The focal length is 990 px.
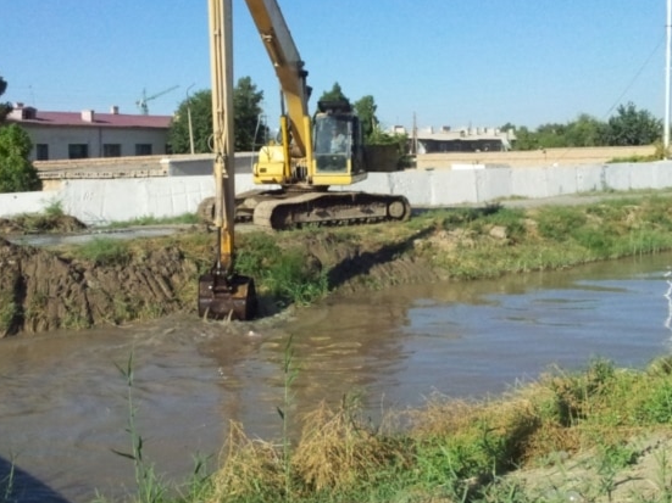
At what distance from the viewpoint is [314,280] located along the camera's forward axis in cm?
1902

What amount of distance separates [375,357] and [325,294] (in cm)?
528

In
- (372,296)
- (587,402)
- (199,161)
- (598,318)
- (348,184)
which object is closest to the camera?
(587,402)

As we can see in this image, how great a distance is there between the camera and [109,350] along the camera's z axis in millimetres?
14198

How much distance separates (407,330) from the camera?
51.9 feet

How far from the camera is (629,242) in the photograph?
88.6 ft

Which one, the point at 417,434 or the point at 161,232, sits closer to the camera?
the point at 417,434

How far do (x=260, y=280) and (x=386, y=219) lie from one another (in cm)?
740

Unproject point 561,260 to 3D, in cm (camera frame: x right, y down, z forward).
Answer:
(547, 21, 2429)

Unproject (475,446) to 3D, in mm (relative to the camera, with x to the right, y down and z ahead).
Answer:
(1018, 1432, 7301)

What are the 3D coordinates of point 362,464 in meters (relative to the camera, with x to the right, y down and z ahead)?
(0.19, 1.53, 7.09)

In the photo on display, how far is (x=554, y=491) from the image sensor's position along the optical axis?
613 centimetres

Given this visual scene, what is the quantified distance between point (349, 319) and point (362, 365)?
3714mm

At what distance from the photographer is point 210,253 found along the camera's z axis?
18.9 m

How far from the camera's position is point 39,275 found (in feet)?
53.2

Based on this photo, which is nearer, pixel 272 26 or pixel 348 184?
pixel 272 26

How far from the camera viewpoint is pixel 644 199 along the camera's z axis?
32856 mm

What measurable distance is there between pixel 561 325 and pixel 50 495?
991 cm

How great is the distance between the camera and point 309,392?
455 inches

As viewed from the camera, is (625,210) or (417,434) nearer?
(417,434)

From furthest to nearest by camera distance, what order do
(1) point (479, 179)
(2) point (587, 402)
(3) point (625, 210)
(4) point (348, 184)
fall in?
(1) point (479, 179) > (3) point (625, 210) > (4) point (348, 184) > (2) point (587, 402)

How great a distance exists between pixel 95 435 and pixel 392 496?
4.45 metres

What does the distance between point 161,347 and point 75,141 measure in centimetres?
4562
